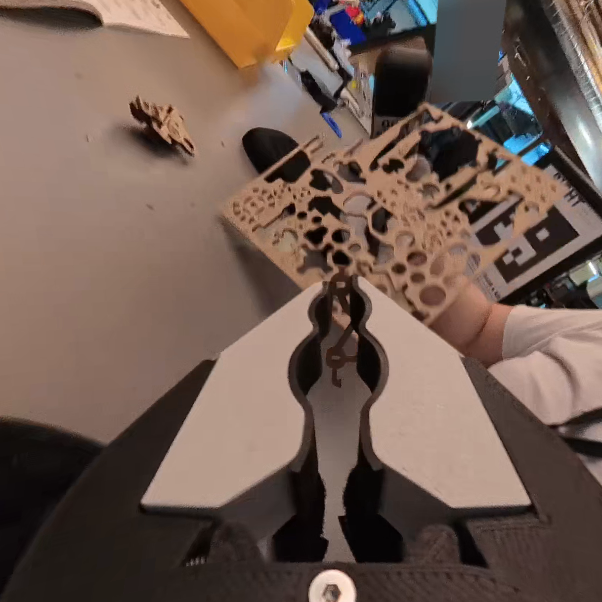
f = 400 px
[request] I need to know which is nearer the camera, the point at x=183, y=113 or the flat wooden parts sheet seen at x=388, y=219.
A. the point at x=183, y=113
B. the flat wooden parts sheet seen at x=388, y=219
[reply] B
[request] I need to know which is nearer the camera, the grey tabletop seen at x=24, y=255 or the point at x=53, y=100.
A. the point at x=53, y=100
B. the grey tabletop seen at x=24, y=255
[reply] B
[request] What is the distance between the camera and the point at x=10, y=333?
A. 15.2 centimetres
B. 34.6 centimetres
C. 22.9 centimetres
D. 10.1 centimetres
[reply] A
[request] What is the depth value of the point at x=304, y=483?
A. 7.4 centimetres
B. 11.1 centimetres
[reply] A
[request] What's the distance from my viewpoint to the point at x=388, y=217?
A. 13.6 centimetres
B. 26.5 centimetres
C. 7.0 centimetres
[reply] B
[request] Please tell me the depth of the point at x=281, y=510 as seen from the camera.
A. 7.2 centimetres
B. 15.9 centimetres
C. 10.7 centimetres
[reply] A
